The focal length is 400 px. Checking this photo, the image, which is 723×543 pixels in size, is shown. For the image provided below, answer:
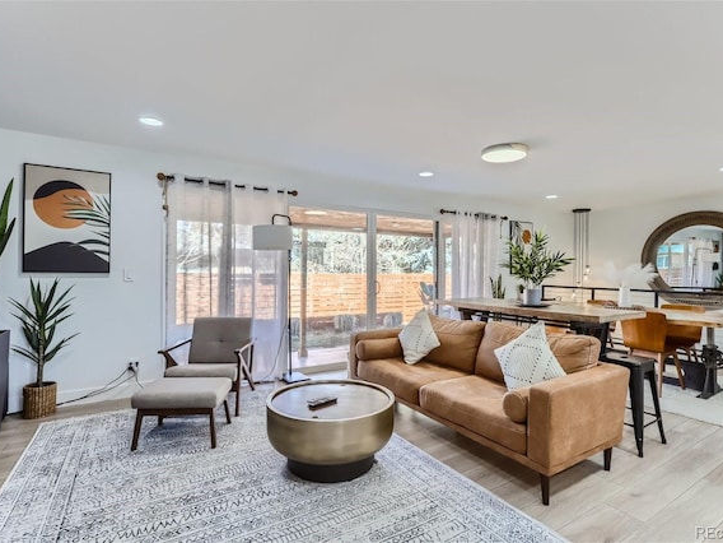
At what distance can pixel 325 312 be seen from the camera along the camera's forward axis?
503 cm

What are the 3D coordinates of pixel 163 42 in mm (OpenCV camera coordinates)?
(-988, -1142, 2006)

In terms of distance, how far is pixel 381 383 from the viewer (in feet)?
11.1

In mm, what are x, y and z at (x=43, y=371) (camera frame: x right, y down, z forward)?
(-2742, 864, 3488)

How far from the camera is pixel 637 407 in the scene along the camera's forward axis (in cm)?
261

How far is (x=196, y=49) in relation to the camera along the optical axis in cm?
206

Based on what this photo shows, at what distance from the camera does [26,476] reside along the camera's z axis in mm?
2357

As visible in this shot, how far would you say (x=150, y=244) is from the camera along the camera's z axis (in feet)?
12.8

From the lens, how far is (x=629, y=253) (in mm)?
6635

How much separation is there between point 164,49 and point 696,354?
546 cm

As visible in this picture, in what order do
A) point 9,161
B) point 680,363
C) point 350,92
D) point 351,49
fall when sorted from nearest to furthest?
point 351,49 < point 350,92 < point 9,161 < point 680,363

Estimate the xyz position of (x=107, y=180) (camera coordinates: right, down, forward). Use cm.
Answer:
(-235, -84, 372)

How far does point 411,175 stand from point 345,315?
1.94 meters

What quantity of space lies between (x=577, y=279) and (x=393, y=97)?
20.9 feet

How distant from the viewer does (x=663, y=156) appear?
3743 millimetres

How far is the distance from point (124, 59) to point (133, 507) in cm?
236

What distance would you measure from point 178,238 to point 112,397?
1.59 m

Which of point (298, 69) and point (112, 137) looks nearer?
point (298, 69)

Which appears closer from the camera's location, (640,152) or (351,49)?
(351,49)

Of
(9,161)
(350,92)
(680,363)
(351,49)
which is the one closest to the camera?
(351,49)

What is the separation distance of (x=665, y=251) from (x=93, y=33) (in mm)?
7444

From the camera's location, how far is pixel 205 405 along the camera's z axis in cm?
273

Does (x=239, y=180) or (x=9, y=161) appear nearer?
(x=9, y=161)
